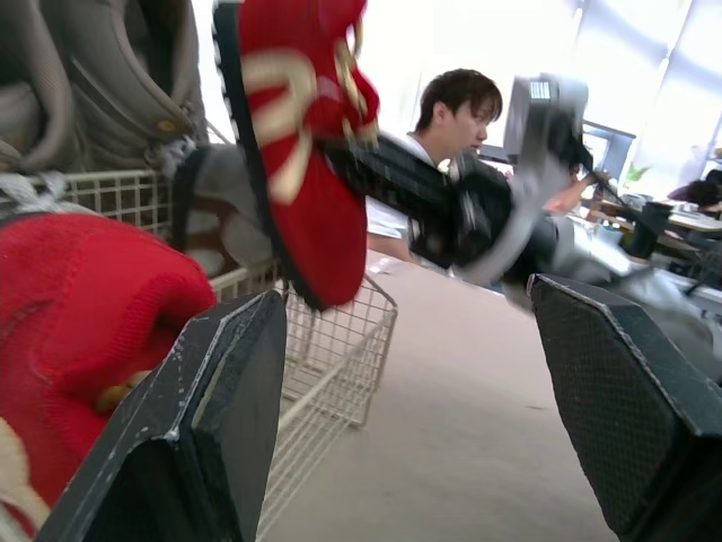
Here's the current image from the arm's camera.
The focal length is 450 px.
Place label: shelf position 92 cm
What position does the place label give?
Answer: 92 cm
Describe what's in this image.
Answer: A gripper's-eye view of a white table with red and grey shoes in wire baskets, another robot arm holding up a red shoe, and a dark-haired person in the background.
Let me know the depth of the person located at (x=451, y=113). I need it in centimeters.
Answer: Around 115.6 cm
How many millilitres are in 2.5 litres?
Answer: 2500 mL
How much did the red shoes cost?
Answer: Can't tell from a photo.
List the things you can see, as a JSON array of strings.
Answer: ["red shoes", "grey shoes", "wire baskets", "robot arm", "gripper jaws", "table", "person", "monitor", "windows"]
